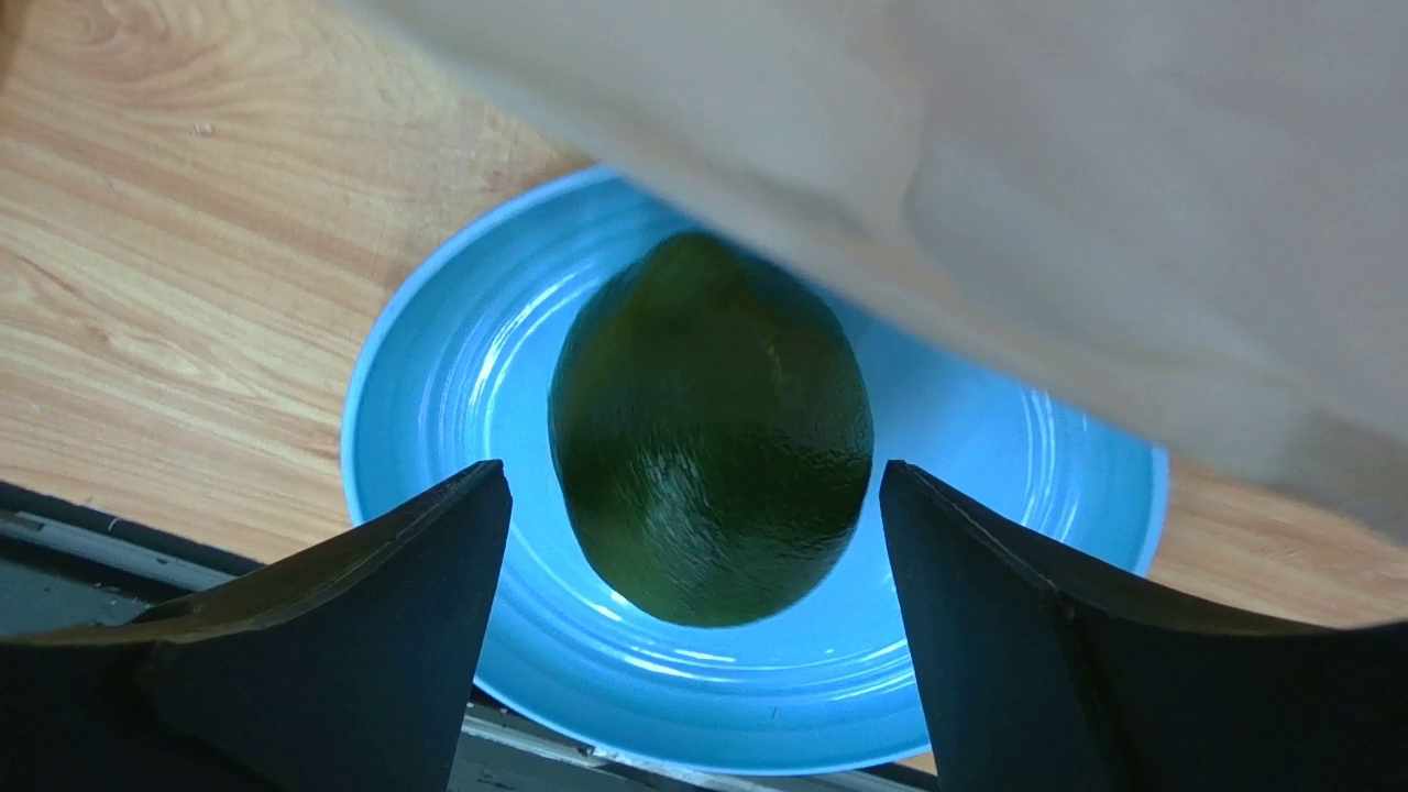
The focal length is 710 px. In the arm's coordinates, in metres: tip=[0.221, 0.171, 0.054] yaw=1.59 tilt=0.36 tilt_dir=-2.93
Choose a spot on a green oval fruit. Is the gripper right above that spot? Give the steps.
Green oval fruit: pixel (711, 432)
Where the gripper would land: (692, 475)
Gap right in the image ≈ 0.005 m
Gap up in the image ≈ 0.022 m
Image right, in the arm's axes = (cos(yaw), sin(yaw)) = (cos(1.59), sin(1.59)) = (-0.019, 1.000)
Image up, in the arm's axes = (-sin(yaw), cos(yaw)) = (-1.000, -0.019)
Move = gap right * image right + gap up * image up = 0.005 * (-0.019, 1.000) + 0.022 * (-1.000, -0.019) = (-0.022, 0.005) m
Target = tip + move = (0.221, 0.171) + (-0.022, 0.005) = (0.199, 0.176) m
Distance to move = sqrt((-0.022)^2 + 0.005^2) = 0.023 m
Lined up (within 0.02 m)? 0.023 >= 0.02, so no
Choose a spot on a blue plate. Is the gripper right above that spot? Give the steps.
Blue plate: pixel (779, 696)
Where the gripper would land: (692, 475)
Gap right in the image ≈ 0.026 m
Gap up in the image ≈ -0.116 m
Image right, in the arm's axes = (cos(yaw), sin(yaw)) = (cos(1.59), sin(1.59)) = (-0.019, 1.000)
Image up, in the arm's axes = (-sin(yaw), cos(yaw)) = (-1.000, -0.019)
Move = gap right * image right + gap up * image up = 0.026 * (-0.019, 1.000) + (-0.116) * (-1.000, -0.019) = (0.116, 0.028) m
Target = tip + move = (0.221, 0.171) + (0.116, 0.028) = (0.337, 0.199) m
Distance to move = sqrt(0.116^2 + 0.028^2) = 0.119 m
Lined up (within 0.02 m)? 0.119 >= 0.02, so no
